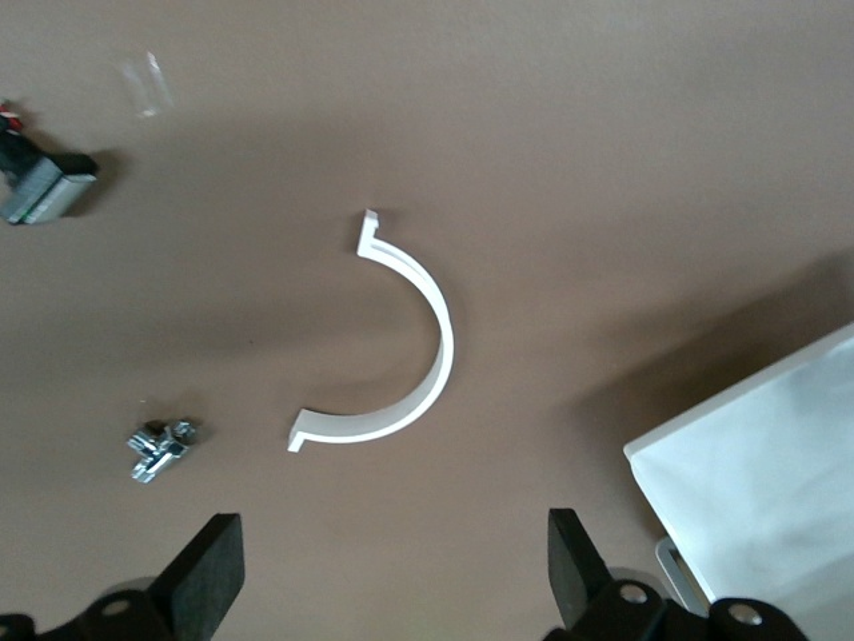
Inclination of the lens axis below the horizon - 64 deg
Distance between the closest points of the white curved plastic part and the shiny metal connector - 3.0 inches
